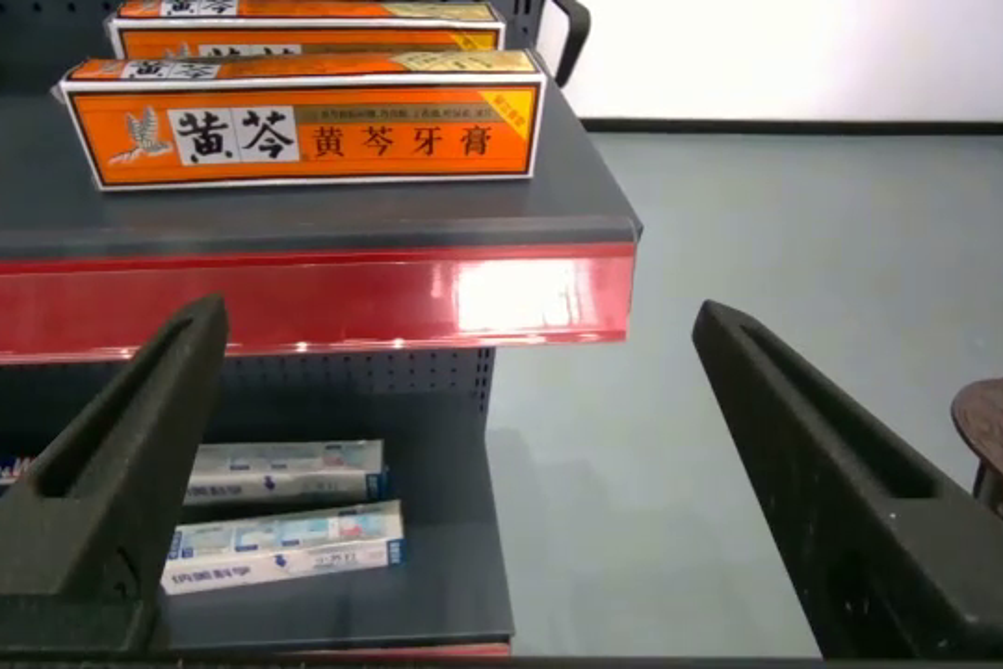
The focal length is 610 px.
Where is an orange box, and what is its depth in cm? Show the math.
Pixel: (333, 118)
Opposite edges: (77, 125), (540, 114)
Size in the image = sqrt((540 - 77)^2 + (125 - 114)^2) = 463 px
Actual size: about 19.4 cm
Depth = focal length * actual size / size in the image = 610 * 19.4 / 463 = 25.6 cm
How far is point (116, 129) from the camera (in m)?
0.25
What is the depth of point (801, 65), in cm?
240.4
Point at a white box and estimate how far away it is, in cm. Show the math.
Pixel: (253, 550)
Opposite edges: (277, 515), (285, 579)
Size in the image = sqrt((285 - 277)^2 + (579 - 515)^2) = 64 px
Actual size: about 6.4 cm
Depth = focal length * actual size / size in the image = 610 * 6.4 / 64 = 61.0 cm
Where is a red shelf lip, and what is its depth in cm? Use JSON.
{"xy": [10, 313], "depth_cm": 24.8}
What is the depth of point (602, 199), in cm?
26.2
